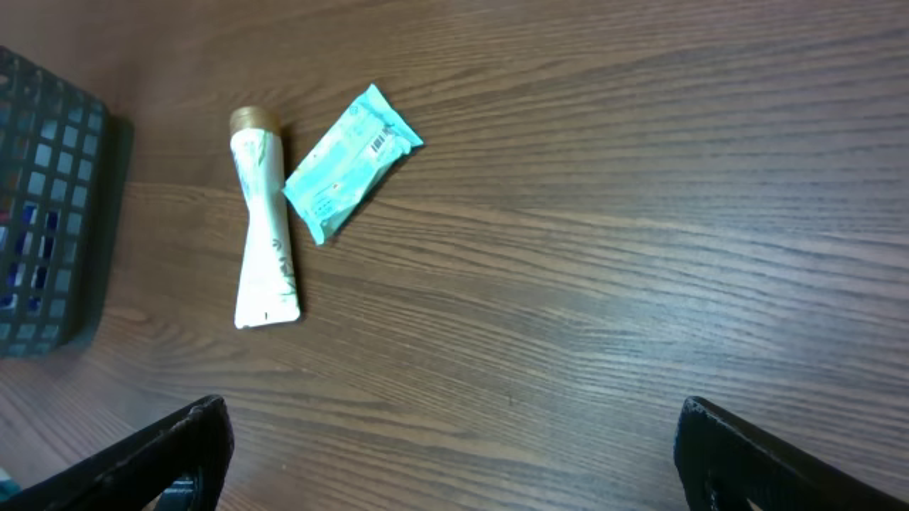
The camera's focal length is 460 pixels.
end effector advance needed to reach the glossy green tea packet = 33.4 cm
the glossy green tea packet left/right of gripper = Left
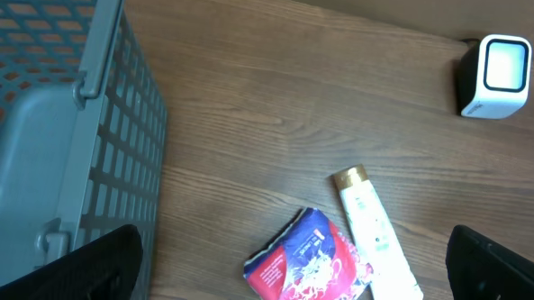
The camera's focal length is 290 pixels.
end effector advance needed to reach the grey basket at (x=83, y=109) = 12.5 cm
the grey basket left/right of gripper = Left
